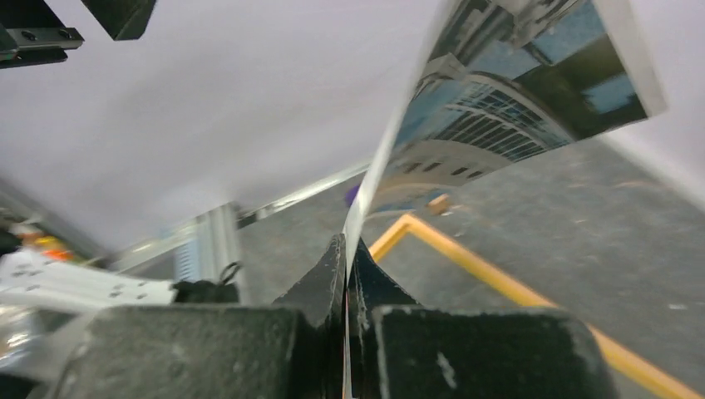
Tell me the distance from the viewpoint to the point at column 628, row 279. 0.491 metres
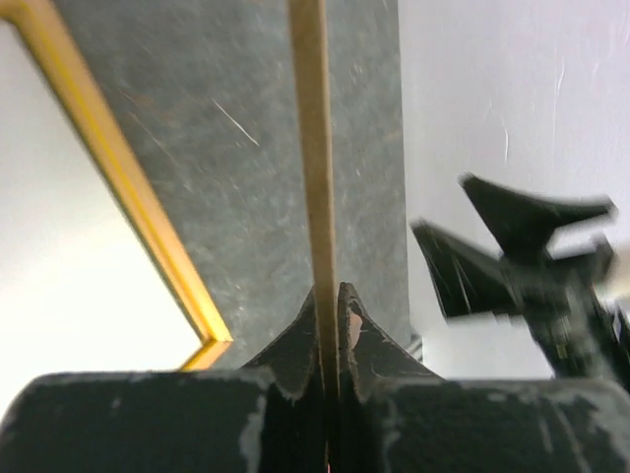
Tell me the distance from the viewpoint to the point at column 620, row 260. 0.282 metres
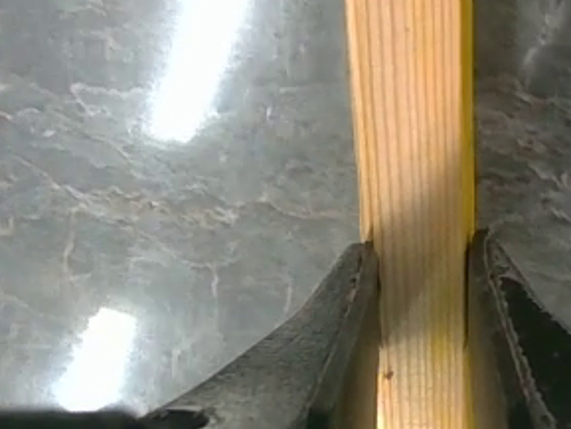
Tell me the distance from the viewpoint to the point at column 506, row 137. 0.145 metres
